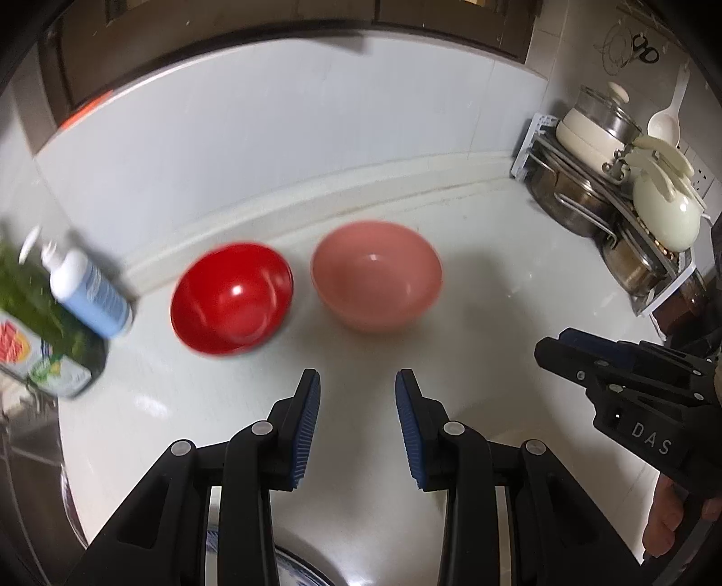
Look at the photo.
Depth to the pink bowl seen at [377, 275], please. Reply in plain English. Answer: About 29.3 centimetres from the camera.
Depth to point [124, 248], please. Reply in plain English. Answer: About 23.4 centimetres from the camera.
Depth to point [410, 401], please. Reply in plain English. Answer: About 9.3 centimetres from the camera.
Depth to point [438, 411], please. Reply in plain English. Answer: About 8.8 centimetres from the camera.
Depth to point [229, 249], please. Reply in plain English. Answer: About 24.5 centimetres from the camera.
